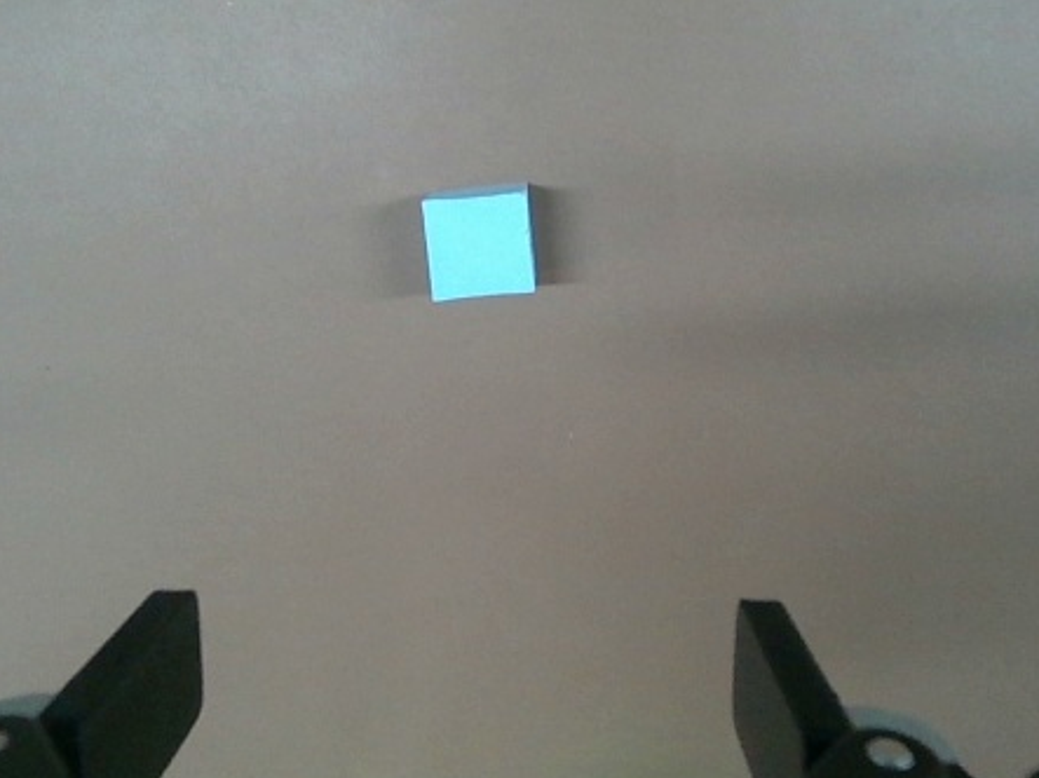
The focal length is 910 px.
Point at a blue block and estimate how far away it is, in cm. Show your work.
Location: (479, 233)
Endpoints: (474, 187), (484, 295)
Size in the image = √((484 - 474)² + (295 - 187)²) = 108 px
Actual size ≈ 6.2 cm
Distance = focal length · actual size / size in the image = 910 · 6.2 / 108 = 52.2 cm
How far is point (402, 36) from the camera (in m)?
0.558
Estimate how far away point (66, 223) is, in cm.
58.4
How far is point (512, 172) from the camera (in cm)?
57.4
